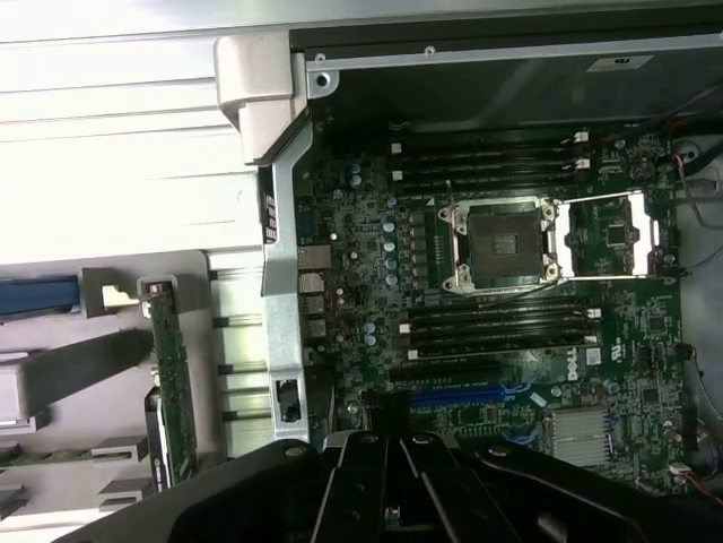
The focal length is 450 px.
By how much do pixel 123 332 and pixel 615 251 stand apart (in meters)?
0.40

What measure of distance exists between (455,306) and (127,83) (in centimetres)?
32.6

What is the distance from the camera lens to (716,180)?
37.4 cm

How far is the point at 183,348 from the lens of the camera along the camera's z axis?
0.34m

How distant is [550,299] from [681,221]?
0.13 m

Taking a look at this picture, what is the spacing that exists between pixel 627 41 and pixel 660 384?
0.28 metres

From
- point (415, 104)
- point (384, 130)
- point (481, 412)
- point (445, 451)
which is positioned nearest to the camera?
point (445, 451)

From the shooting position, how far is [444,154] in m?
0.35

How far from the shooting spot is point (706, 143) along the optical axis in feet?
1.23

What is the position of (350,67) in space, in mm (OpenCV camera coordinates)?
(-4, -96, 202)

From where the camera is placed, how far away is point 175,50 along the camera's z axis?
0.36 m

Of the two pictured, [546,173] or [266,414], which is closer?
[546,173]

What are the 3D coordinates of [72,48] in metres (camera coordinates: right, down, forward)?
(-0.238, -0.189, 0.364)

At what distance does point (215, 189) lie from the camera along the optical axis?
1.209 ft

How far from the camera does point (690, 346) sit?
347 millimetres

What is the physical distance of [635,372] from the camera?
36.1 cm

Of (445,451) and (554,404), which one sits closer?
(445,451)

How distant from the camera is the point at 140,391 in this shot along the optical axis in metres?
0.37

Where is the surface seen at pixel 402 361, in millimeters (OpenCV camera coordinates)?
(34, 67, 356)

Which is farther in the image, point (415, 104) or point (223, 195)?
point (223, 195)

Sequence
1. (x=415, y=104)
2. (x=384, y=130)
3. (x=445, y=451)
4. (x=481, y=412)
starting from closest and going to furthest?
(x=445, y=451) → (x=415, y=104) → (x=384, y=130) → (x=481, y=412)

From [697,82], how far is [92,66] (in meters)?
0.45

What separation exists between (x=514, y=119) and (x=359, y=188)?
128 mm
